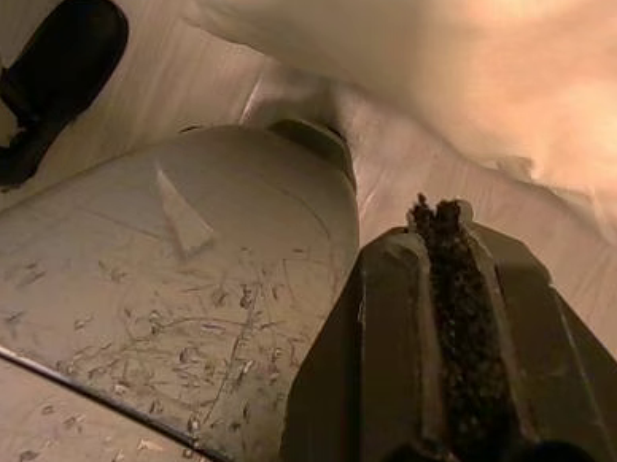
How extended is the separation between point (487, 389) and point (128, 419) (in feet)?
0.178

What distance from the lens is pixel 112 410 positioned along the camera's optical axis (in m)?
0.096

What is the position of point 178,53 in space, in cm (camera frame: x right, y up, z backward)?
(-12.5, 17.3, -62.6)

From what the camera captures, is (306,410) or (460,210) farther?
(460,210)

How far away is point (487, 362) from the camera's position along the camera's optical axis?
0.220 feet

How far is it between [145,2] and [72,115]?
0.427ft

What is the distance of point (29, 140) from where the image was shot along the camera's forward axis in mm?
639

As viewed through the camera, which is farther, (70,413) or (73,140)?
(73,140)

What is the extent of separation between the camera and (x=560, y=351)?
0.067 meters

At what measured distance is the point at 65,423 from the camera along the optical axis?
9.3 cm

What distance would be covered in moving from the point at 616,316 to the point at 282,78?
1.375ft

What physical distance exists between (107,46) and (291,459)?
62.9 centimetres

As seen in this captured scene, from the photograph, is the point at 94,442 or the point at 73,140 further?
the point at 73,140

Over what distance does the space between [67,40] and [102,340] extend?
58.9 centimetres

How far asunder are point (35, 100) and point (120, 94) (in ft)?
0.254

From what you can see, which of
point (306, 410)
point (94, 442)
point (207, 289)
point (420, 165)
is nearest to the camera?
point (306, 410)

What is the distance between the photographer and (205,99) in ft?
2.079

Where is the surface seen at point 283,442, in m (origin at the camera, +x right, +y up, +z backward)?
(-0.002, -0.021, -0.066)

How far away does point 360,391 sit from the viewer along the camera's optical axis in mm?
66

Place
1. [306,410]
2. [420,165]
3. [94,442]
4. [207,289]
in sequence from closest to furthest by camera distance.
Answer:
[306,410] < [94,442] < [207,289] < [420,165]

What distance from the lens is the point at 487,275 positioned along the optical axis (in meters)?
0.076

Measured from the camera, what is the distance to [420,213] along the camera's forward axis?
0.096 m

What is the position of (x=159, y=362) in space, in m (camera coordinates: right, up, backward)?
(-0.023, -0.020, -0.103)
